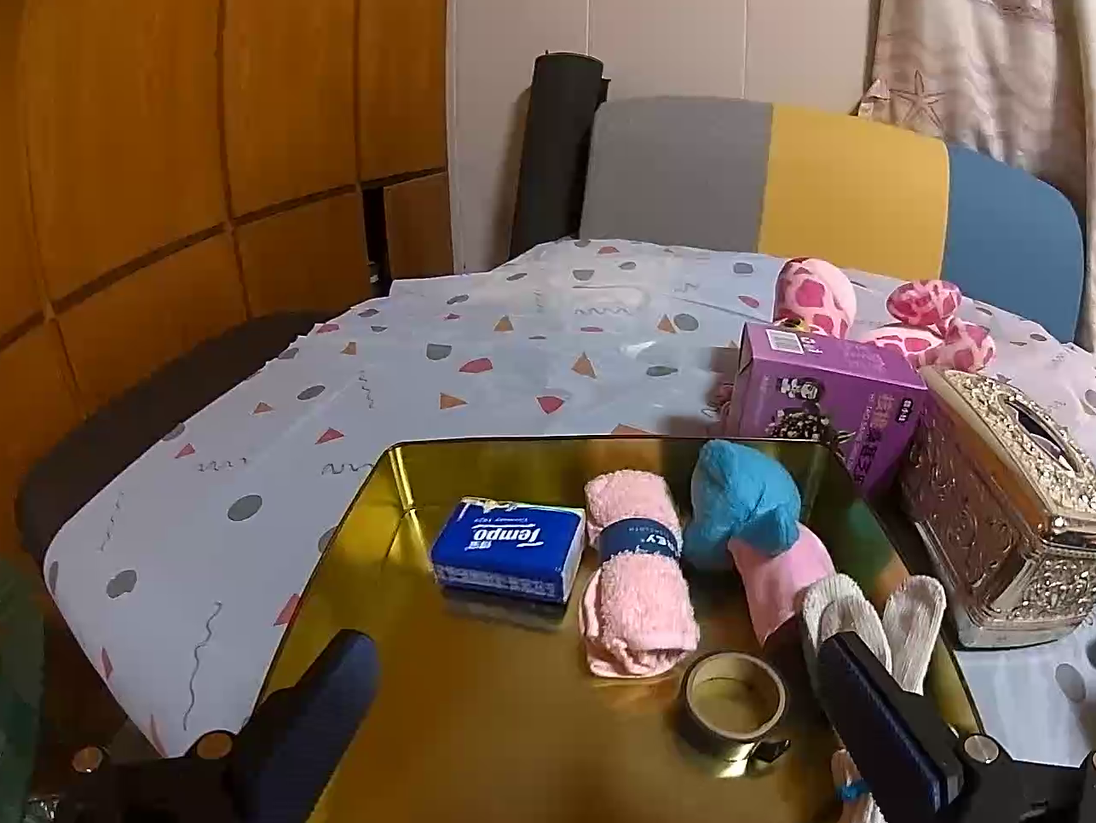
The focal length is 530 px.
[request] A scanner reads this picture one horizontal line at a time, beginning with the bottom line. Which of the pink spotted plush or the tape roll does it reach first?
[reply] The tape roll.
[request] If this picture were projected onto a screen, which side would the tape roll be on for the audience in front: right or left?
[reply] Right.
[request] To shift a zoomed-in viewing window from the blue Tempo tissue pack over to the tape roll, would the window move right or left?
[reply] Right.
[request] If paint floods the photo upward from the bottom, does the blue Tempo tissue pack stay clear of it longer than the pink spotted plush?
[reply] No.
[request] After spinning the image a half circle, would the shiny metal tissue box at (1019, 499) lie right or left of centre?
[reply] Left.
